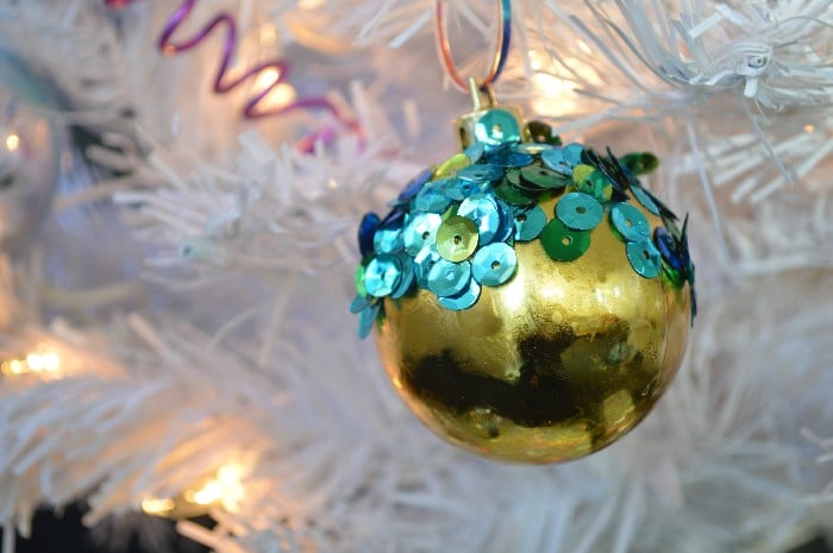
Report the depth value at the gold ornament ball. Answer in a sentence. Relative to the camera, the gold ornament ball sits at a depth of 15.1cm.
Give me the depth of the cluster of sequins. Answer in a sentence. The cluster of sequins appears at a camera distance of 15.3cm.
Tell me how far into the scene the ornament metal cap sits, measured from the camera. Answer in a sentence. The estimated depth of the ornament metal cap from the camera is 16.6cm.
Distance of the shiny gold ball ornament from the lens? Answer in a sentence. Seen from the camera, the shiny gold ball ornament lies at a depth of 15.1cm.
Let me know whether the green sequin at (564, 242) is farther from the camera than 11cm. Write 1 for yes and 0 for no. 1
